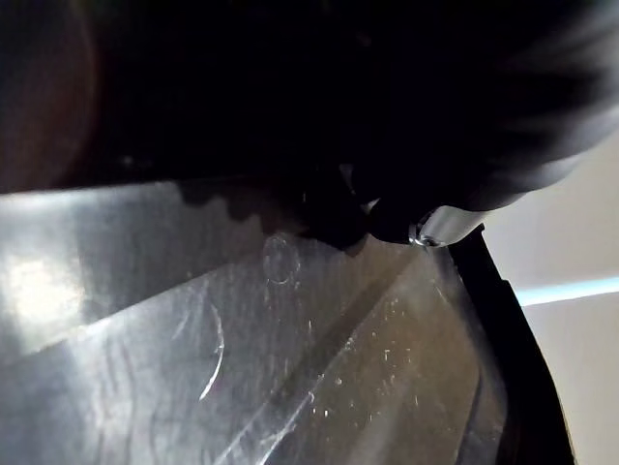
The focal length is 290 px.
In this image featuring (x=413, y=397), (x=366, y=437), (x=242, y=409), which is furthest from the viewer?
(x=413, y=397)

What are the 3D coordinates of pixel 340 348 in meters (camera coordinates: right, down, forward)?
(0.008, 0.033, 0.093)

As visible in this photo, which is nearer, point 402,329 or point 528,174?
point 528,174

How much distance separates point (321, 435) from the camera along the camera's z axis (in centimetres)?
7.9

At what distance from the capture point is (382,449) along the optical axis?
0.308 ft

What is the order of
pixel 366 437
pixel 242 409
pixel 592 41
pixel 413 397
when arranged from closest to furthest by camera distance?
pixel 592 41 → pixel 242 409 → pixel 366 437 → pixel 413 397

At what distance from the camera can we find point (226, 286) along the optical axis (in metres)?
0.071

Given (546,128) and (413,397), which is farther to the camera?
(413,397)

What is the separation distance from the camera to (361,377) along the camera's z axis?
0.097 m

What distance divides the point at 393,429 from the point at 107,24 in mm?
135

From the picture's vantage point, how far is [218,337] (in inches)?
2.63

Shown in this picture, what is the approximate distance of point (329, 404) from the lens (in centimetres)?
8.4

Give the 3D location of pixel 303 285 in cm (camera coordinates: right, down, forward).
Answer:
(-0.4, 1.2, 8.7)

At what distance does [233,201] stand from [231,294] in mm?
24

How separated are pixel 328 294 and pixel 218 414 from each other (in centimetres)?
4.4

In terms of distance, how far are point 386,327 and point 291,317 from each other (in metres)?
0.047

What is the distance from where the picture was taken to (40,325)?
0.047 m

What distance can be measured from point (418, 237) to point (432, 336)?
71mm

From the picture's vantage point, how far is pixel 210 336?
66 mm

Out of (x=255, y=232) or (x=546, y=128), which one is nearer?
(x=546, y=128)

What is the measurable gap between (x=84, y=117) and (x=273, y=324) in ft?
0.199

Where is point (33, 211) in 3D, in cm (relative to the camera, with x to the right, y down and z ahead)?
(-4.8, -0.6, 4.9)

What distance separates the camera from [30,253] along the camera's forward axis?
0.048 m
